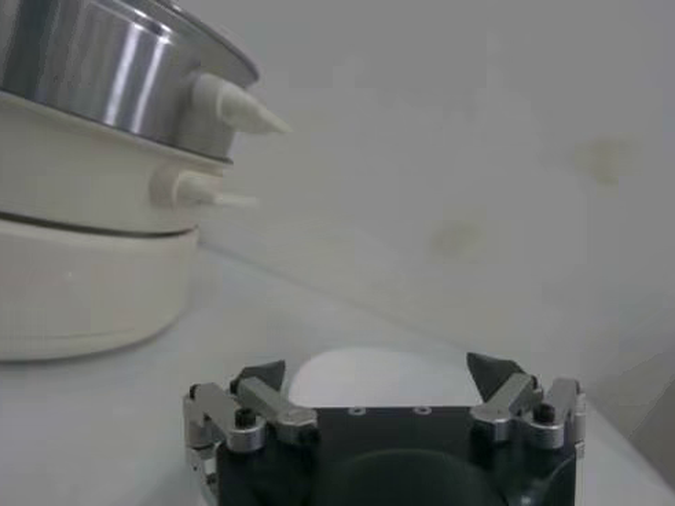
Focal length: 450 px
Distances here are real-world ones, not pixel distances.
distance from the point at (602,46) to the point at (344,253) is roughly 45.0 centimeters
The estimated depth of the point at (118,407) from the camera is 27.2 centimeters.
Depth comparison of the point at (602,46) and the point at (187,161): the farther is the point at (602,46).
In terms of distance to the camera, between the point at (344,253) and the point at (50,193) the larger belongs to the point at (344,253).
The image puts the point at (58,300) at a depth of 26.5 centimeters.
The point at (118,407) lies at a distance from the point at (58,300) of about 7.2 centimeters.
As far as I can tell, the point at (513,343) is 65.4 centimeters from the camera.
